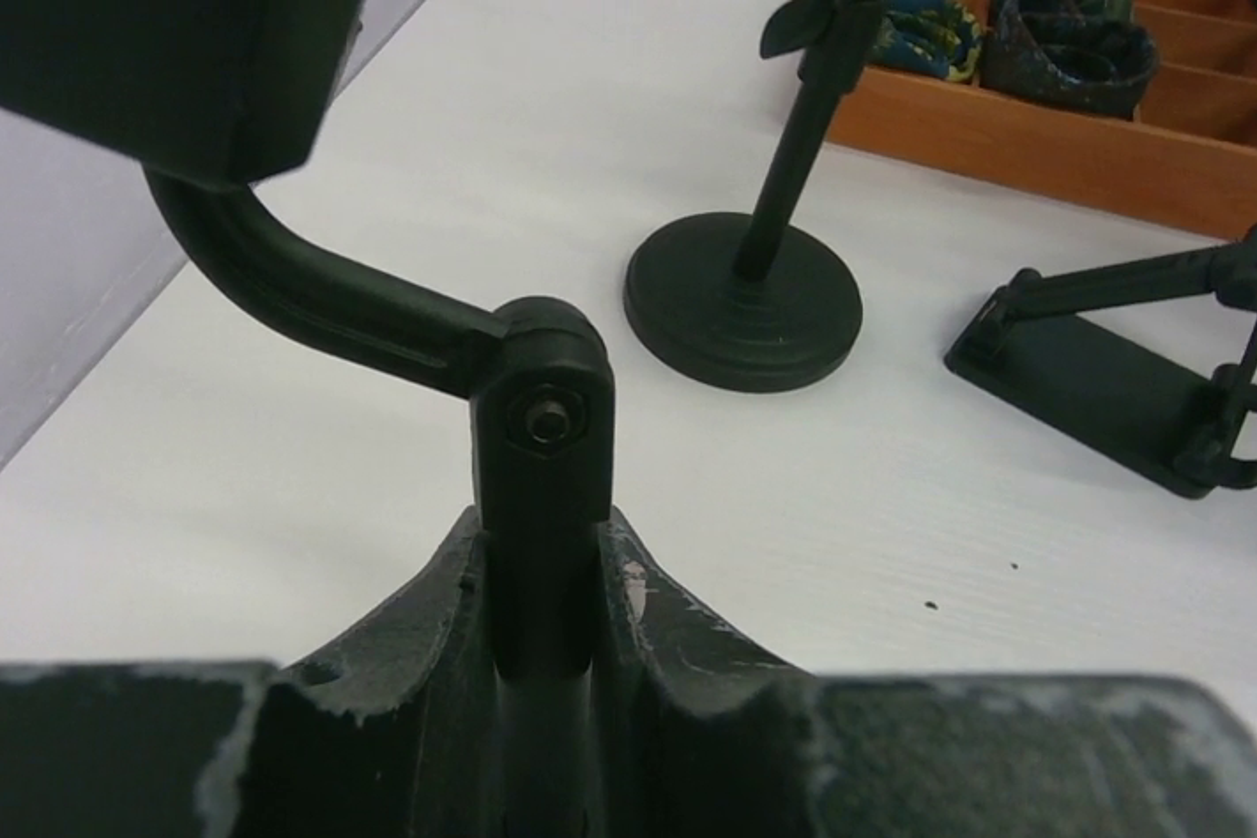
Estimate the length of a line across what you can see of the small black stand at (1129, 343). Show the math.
Real size ≈ 9.0 cm
Endpoints: (1114, 266), (1157, 481)
Apparent size = √((1157 - 1114)² + (481 - 266)²) = 219 px
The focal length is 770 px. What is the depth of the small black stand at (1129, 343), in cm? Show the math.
Distance from the camera = focal length × real size / apparent size = 770 × 9.0 / 219 = 31.6 cm
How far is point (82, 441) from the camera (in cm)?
30.7
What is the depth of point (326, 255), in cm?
9.0
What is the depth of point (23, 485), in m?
0.29
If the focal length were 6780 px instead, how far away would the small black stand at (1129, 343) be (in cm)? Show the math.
Distance from the camera = focal length × real size / apparent size = 6780 × 9.0 / 219 = 278.6 cm
